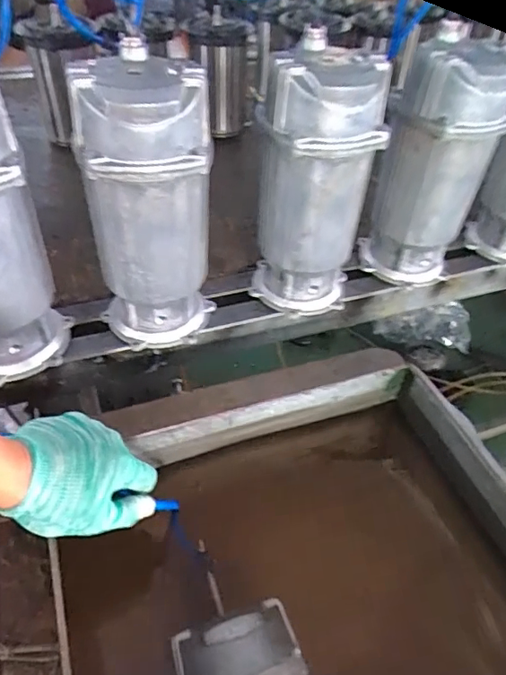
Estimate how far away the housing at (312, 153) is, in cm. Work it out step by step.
Edge pixels: (322, 26), (313, 313)
True span ≈ 34.6 cm
Span in the image = √((322 - 313)² + (313 - 26)²) = 287 px
Focal length ≈ 500 px
Depth = focal length × true span / span in the image = 500 × 34.6 / 287 = 60.3 cm
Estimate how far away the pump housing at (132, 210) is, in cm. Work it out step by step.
Edge pixels: (134, 37), (159, 346)
True span ≈ 33.7 cm
Span in the image = √((159 - 134)² + (346 - 37)²) = 310 px
Depth = focal length × true span / span in the image = 500 × 33.7 / 310 = 54.4 cm
